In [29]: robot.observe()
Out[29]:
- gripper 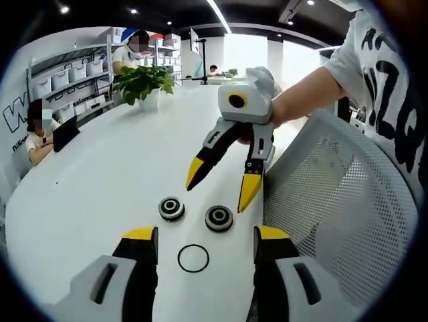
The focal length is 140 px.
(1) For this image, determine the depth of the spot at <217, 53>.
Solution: 4.05 meters
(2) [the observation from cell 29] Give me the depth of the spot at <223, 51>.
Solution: 3.97 meters
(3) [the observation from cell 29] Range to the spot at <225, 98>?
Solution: 0.18 meters
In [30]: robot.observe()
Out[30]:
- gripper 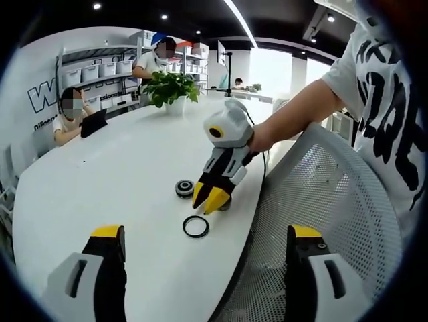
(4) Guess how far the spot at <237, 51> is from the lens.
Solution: 4.17 meters
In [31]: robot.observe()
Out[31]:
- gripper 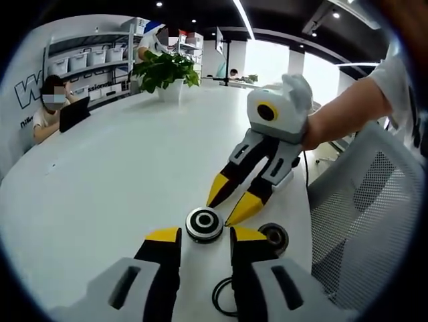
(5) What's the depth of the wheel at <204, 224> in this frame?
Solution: 0.14 meters
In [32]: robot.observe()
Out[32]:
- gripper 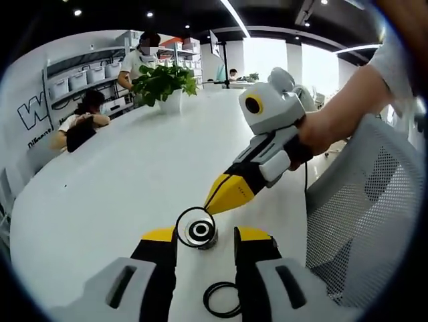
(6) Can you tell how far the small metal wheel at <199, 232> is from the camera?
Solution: 0.16 meters
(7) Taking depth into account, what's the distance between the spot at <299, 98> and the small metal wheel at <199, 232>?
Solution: 0.79 meters
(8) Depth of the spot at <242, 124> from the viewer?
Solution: 0.50 meters
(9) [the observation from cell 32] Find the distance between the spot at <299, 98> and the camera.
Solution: 0.60 meters
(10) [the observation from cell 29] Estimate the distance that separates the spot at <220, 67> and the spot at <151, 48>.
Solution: 2.71 meters
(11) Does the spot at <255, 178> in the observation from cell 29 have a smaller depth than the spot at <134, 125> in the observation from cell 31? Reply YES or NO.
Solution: YES
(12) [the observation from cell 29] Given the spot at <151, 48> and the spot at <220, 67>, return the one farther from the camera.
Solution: the spot at <220, 67>
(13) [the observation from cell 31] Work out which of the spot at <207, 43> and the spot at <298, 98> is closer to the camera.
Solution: the spot at <298, 98>
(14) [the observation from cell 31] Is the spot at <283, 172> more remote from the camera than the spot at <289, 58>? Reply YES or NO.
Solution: NO
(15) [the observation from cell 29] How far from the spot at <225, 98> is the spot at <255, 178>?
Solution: 0.12 meters
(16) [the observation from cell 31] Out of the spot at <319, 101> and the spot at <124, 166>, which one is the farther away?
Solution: the spot at <319, 101>
